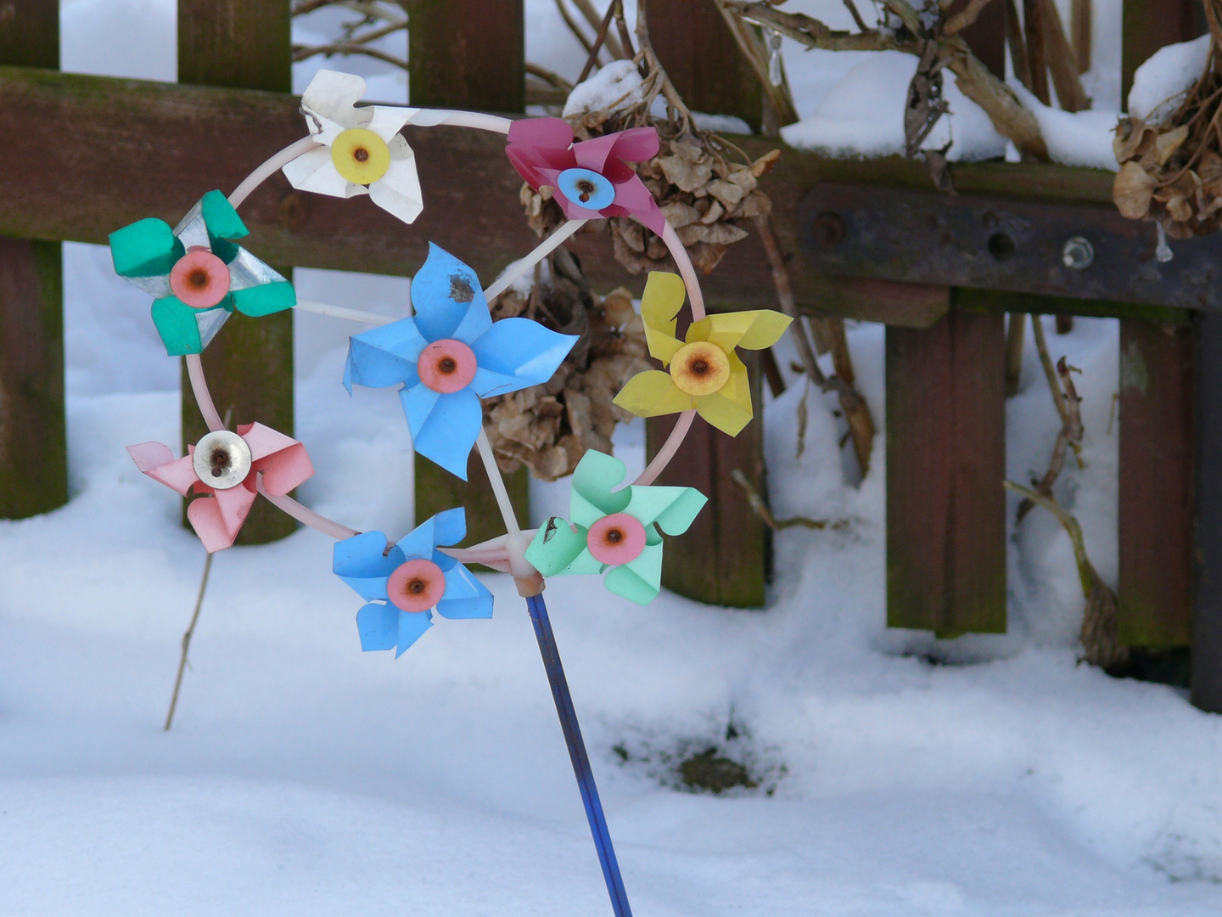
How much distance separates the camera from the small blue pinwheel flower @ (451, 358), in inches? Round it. ~41in
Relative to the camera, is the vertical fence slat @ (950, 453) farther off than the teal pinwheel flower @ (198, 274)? Yep
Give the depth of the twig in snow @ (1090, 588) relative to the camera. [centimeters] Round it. ~143cm
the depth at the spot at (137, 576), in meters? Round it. ~1.49m
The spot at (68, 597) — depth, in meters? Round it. ~1.48m
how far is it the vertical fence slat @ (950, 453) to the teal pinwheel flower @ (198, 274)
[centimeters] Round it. ~65cm
